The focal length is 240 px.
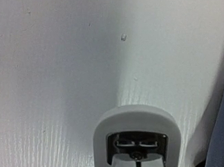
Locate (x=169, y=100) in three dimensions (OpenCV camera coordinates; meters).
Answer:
(0.044, 0.013, 0.177)

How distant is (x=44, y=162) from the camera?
17.3 cm

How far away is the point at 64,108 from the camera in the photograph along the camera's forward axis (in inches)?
6.67

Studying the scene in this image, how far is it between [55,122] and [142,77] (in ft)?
0.236

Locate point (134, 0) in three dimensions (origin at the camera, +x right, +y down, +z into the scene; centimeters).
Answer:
(1.6, -6.0, 16.3)

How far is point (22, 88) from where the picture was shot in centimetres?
16.4

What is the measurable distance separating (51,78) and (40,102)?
0.75 inches

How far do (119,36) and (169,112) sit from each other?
6.9 centimetres

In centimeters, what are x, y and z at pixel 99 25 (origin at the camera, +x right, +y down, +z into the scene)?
(-0.9, -4.1, 16.3)

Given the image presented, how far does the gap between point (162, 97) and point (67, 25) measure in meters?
0.088

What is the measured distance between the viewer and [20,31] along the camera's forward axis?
0.158m

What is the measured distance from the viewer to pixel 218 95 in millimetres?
182

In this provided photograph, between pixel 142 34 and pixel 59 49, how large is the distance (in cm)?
6.0

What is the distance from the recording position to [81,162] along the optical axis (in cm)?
17.7

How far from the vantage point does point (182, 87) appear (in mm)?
177

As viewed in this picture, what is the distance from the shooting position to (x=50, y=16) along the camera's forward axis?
0.522 ft

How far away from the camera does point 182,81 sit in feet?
0.577

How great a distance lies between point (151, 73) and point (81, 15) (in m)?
0.066
